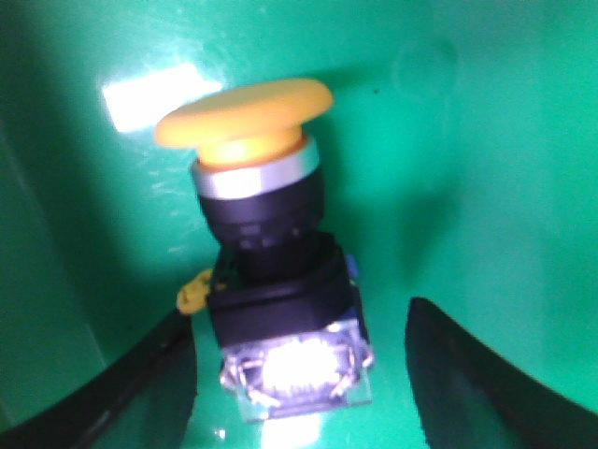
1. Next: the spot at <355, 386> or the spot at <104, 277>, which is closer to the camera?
The spot at <355, 386>
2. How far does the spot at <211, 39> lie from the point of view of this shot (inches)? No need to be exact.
Around 5 in
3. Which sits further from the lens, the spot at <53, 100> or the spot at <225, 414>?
The spot at <225, 414>
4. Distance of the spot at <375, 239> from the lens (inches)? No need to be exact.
Around 5 in
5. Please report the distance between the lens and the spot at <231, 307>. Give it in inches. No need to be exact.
Around 4 in
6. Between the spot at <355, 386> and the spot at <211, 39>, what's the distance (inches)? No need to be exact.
Around 4 in
